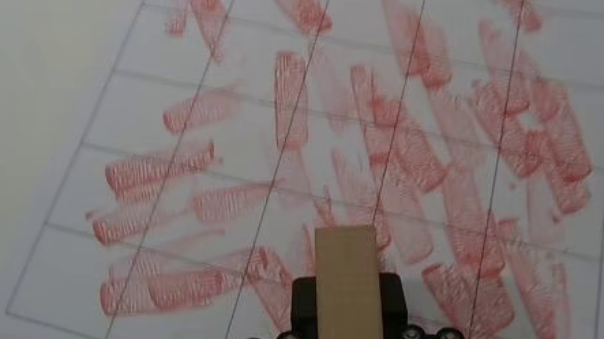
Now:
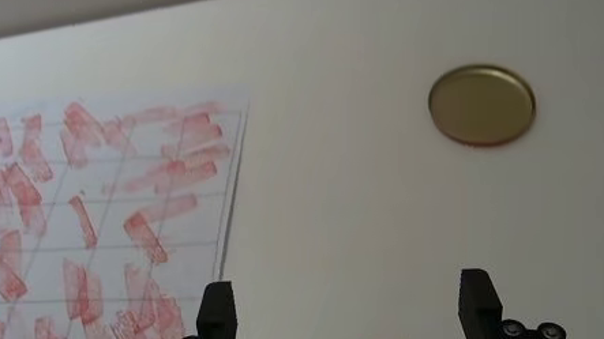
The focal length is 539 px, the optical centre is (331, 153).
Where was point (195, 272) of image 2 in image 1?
[589, 53]
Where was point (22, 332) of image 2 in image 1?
[333, 79]
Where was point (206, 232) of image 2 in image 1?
[597, 1]
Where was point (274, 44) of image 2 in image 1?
out of view
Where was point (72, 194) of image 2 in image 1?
out of view
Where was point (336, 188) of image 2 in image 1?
out of view
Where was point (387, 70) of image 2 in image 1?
out of view
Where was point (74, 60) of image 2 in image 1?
out of view
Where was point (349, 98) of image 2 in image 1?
out of view
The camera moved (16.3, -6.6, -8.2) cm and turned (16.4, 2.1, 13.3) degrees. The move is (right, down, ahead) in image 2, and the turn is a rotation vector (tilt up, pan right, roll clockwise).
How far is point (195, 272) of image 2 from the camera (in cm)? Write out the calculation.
In image 1: (589, 53)
Lens distortion: small
Corrected for the turn = (589, 53) rotated by (-16.4, -2.1, -13.3) degrees = (548, 155)
Disparity in x = 548 - 195 = 353 px
Pixels from centre = 548 - 331 = 217 px
Depth = (focal length * move right - pixels from centre * move ahead) / disparity = (539 * 16.3 - 217 * (-8.2)) / 353 = (8785.7 - (-1779.4)) / 353 = 10565.1 / 353 = 29.9 cm
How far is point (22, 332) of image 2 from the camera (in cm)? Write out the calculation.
In image 1: (333, 79)
Lens distortion: small
Corrected for the turn = (333, 79) rotated by (-16.4, -2.1, -13.3) degrees = (314, 237)
Disparity in x = 314 - 22 = 292 px
Pixels from centre = 314 - 331 = -17 px
Depth = (focal length * move right - pixels from centre * move ahead) / disparity = (539 * 16.3 - (-17) * (-8.2)) / 292 = (8785.7 - 139.4) / 292 = 8646.3 / 292 = 29.6 cm
